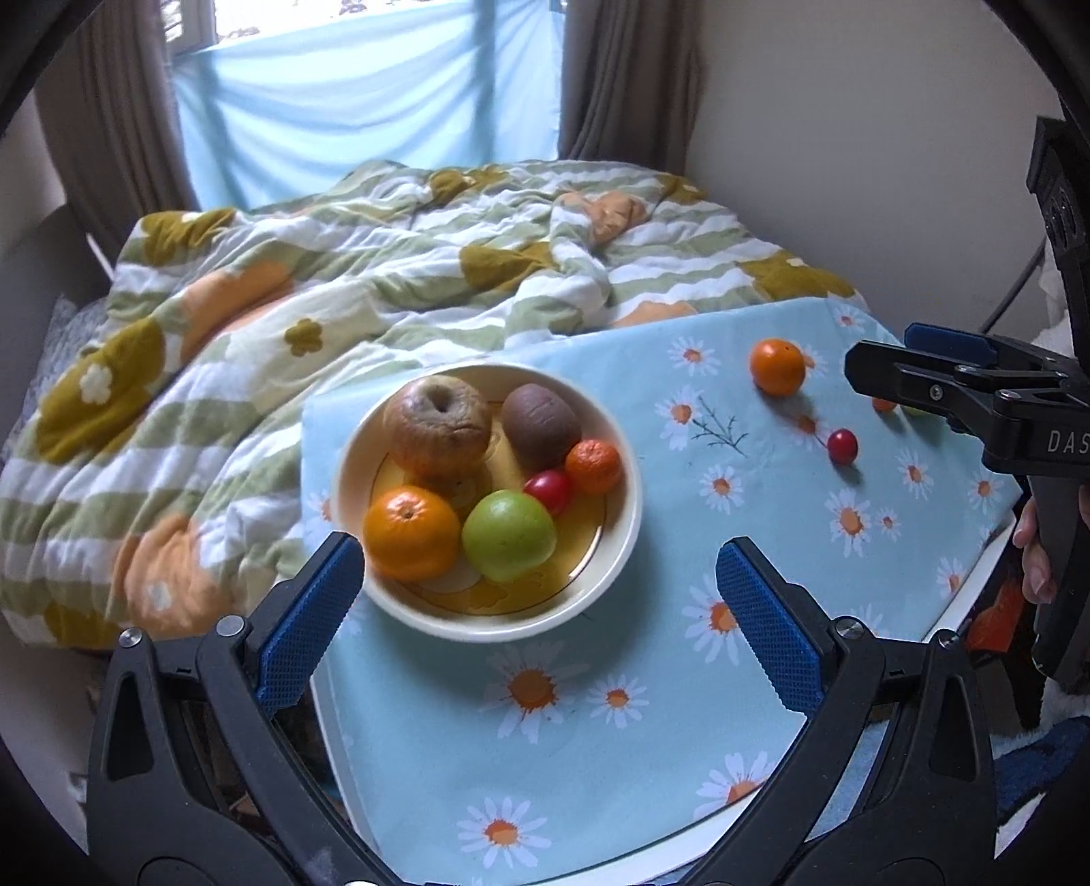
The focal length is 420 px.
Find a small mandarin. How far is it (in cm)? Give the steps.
Pixel: (593, 465)
Endpoints: (564, 471), (622, 464)
Span in the image = √((622 - 564)² + (471 - 464)²) = 58 px
True span ≈ 3.6 cm
Depth = focal length × true span / span in the image = 420 × 3.6 / 58 = 26.1 cm
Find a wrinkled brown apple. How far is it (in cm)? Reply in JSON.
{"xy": [437, 424], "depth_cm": 24.0}
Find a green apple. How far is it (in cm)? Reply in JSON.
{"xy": [509, 536], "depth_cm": 21.5}
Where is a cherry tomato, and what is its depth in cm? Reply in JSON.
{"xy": [843, 447], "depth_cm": 30.0}
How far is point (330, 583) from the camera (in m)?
0.087
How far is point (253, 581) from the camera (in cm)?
39.5
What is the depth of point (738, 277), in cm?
70.6
